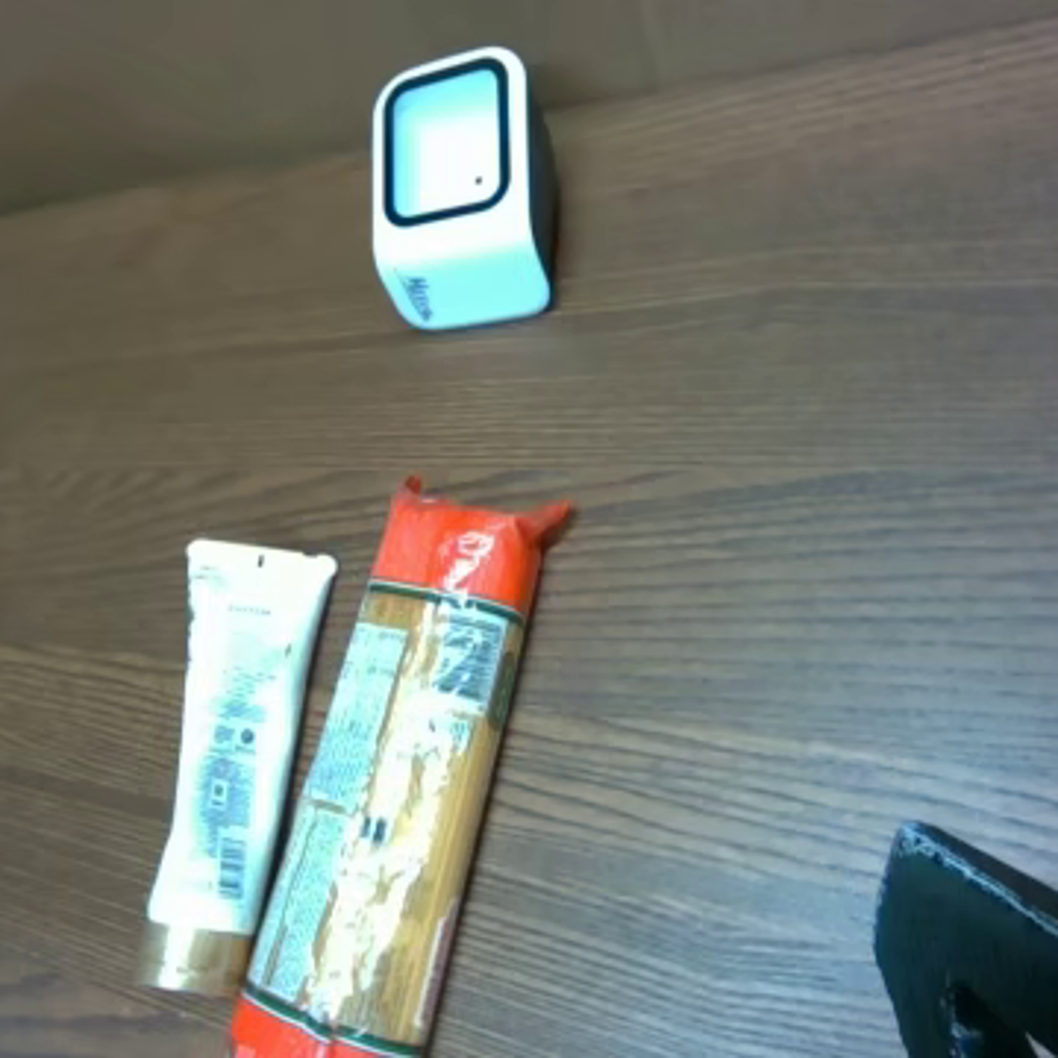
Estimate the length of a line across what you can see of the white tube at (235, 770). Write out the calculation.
Real span: about 20.2 cm
Edge pixels: (209, 990), (263, 547)
Apparent span = sqrt((263 - 209)^2 + (990 - 547)^2) = 446 px
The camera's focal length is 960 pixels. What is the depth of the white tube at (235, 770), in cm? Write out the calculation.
Depth = focal length * real span / apparent span = 960 * 20.2 / 446 = 43.5 cm
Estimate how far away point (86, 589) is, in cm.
58.2
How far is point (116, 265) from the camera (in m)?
0.722
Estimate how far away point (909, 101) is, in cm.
48.3
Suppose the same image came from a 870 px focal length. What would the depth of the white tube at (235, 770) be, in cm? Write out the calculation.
Depth = focal length * real span / apparent span = 870 * 20.2 / 446 = 39.4 cm
